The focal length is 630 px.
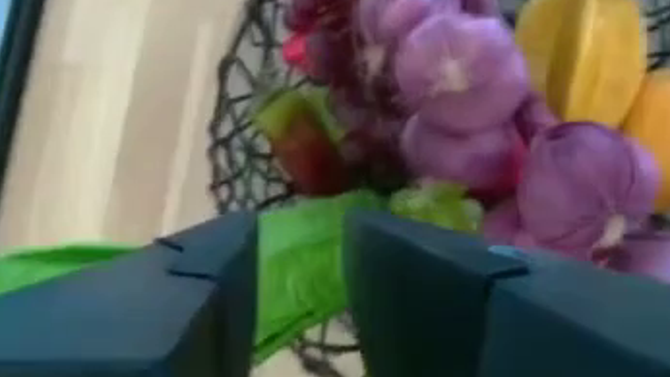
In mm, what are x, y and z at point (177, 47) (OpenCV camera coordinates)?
(-124, -110, 472)

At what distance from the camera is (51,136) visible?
0.478 metres

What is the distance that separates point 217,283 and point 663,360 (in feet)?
0.132

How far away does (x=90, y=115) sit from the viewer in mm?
475

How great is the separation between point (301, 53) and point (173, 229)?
0.578 ft

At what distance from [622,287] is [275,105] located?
284 millimetres

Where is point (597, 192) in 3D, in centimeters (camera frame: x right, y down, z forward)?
(9.2, 0.1, 24.0)

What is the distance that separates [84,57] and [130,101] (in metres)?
0.061

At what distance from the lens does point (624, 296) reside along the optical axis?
0.068m

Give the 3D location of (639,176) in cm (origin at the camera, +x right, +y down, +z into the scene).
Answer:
(10.9, -0.5, 24.5)

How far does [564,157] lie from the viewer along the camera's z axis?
24.1cm

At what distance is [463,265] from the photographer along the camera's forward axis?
0.078 m

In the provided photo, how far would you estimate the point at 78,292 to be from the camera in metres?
0.062

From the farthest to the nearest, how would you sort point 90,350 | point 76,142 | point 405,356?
1. point 76,142
2. point 405,356
3. point 90,350

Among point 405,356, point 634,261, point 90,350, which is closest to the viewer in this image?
point 90,350

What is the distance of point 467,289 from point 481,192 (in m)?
0.196

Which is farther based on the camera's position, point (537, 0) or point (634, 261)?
point (537, 0)

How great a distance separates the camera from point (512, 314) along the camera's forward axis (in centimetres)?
6.8

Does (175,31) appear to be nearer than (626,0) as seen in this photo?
No

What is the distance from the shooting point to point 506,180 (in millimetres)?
265

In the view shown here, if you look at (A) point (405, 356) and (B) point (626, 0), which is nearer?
(A) point (405, 356)

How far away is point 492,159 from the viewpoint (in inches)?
10.29
